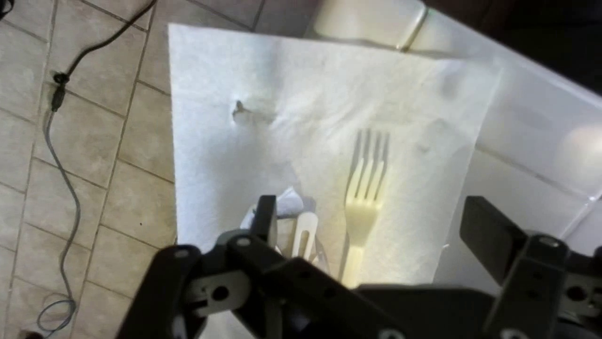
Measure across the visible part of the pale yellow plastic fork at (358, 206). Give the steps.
Physical size ≈ 2.3 cm
Opposite edges: (344, 205), (380, 210)
Size in the image = √((380 − 344)² + (210 − 205)²) = 36 px
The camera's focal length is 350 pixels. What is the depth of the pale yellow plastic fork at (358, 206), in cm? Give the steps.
Depth = focal length × physical size / size in the image = 350 × 2.3 / 36 = 22.4 cm
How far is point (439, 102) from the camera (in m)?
0.20
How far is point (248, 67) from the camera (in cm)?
19.3
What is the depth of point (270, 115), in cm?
20.4
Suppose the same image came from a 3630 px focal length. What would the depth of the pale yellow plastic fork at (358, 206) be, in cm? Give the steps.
Depth = focal length × physical size / size in the image = 3630 × 2.3 / 36 = 231.9 cm
